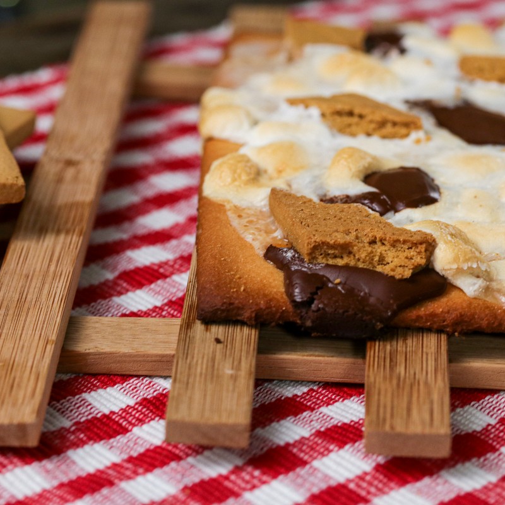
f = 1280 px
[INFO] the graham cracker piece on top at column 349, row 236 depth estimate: 33.3 cm
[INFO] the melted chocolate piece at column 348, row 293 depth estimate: 32.5 cm
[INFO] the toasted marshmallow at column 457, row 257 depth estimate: 32.9 cm
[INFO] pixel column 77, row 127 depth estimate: 44.5 cm
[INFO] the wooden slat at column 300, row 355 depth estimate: 33.6 cm
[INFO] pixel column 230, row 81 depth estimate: 44.9 cm
